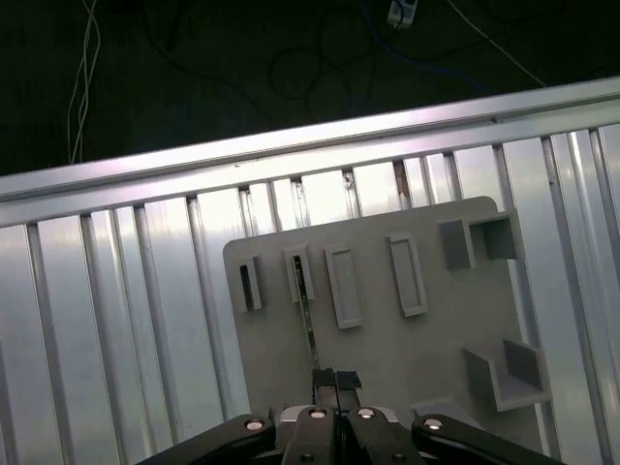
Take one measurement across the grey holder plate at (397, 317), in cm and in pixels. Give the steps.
Real size: about 20.6 cm
Opposite edges: (244, 369), (517, 321)
Size in the image = sqrt((517 - 244)^2 + (369 - 321)^2) = 277 px
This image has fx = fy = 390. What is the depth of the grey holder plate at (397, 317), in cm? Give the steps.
Depth = focal length * real size / size in the image = 390 * 20.6 / 277 = 29.0 cm
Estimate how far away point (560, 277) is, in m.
0.30
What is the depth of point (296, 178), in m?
0.30
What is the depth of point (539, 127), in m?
0.30
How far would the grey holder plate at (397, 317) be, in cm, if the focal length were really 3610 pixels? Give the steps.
Depth = focal length * real size / size in the image = 3610 * 20.6 / 277 = 268.5 cm
